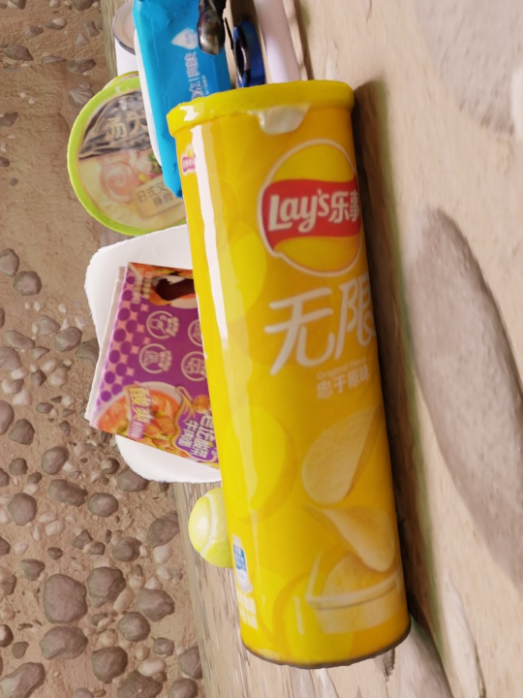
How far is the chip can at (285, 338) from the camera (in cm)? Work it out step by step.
Opposite edges: (259, 86), (318, 668)
Actual size across the line of sight ≈ 23.0 cm
Apparent size = sqrt((318 - 259)^2 + (668 - 86)^2) = 585 px
Focal length ≈ 890 px
Distance from the camera = focal length * actual size / apparent size = 890 * 23.0 / 585 = 35.0 cm
